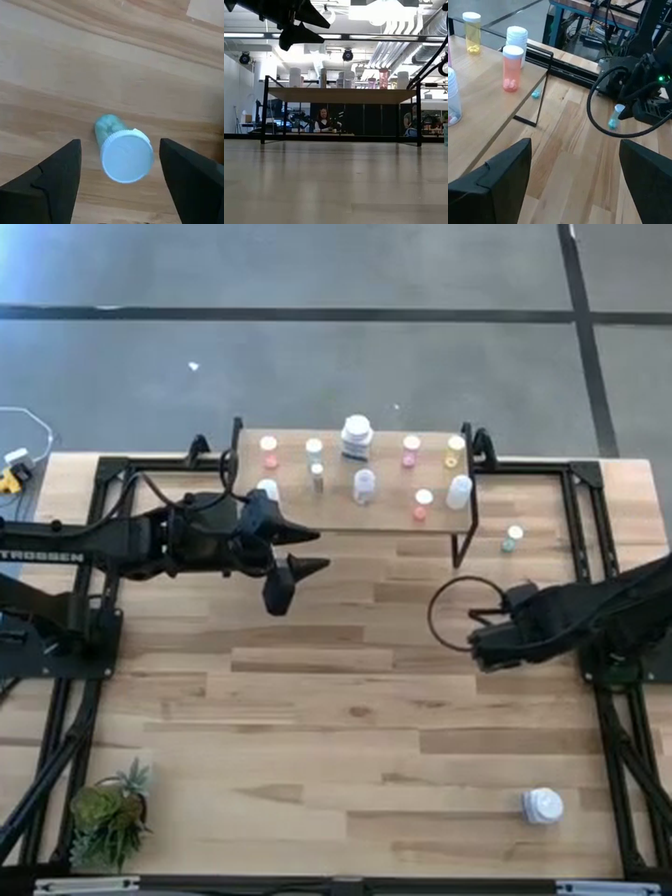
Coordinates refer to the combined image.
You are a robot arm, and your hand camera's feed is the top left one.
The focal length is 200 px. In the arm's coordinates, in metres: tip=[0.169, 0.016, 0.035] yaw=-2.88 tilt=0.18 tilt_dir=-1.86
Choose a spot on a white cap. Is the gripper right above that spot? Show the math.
White cap: at (126, 155)
Going straight down, the gripper lands at: (124, 146)
Error right in the image ≈ -0.001 m
Error up in the image ≈ -0.001 m
Image right, in the arm's axes = (cos(yaw), sin(yaw)) = (cos(-2.88), sin(-2.88)) = (-0.966, -0.259)
Image up, in the arm's axes = (-sin(yaw), cos(yaw)) = (0.259, -0.966)
Move = error right × image right + error up × image up = -0.001 × (-0.966, -0.259) + (-0.001) × (0.259, -0.966) = (0.001, 0.001) m
Target = tip + move = (0.169, 0.016) + (0.001, 0.001) = (0.170, 0.017) m
Distance to move = √(0.001² + 0.001²) = 0.001 m
Lined up (within 0.02 m)? 0.001 < 0.02, so yes
